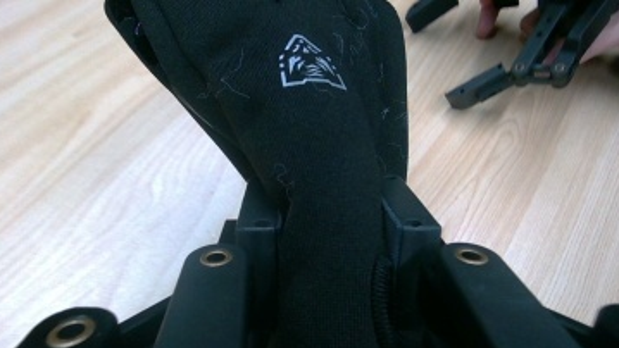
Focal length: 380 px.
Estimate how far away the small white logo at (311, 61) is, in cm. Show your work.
True size ≈ 1.3 cm
Edges: (280, 60), (331, 62)
Size in the image = sqrt((331 - 280)^2 + (62 - 60)^2) = 51 px
Distance from the camera = focal length * true size / size in the image = 380 * 1.3 / 51 = 9.7 cm
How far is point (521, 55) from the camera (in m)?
0.25
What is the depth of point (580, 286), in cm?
23.4
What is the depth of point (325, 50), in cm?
9.5
